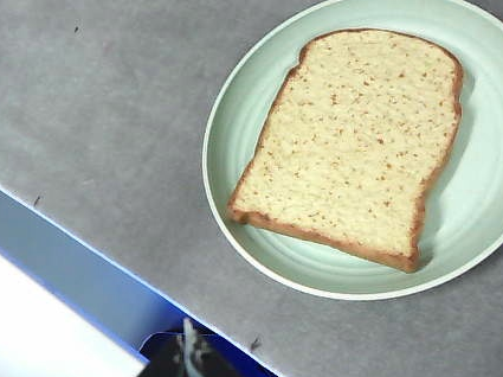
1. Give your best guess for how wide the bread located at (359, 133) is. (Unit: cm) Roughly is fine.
11
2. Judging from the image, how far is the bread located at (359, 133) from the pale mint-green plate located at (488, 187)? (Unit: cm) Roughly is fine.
8
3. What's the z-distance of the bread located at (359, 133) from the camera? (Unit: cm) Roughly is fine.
32
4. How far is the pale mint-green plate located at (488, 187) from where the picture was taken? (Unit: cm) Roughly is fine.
30
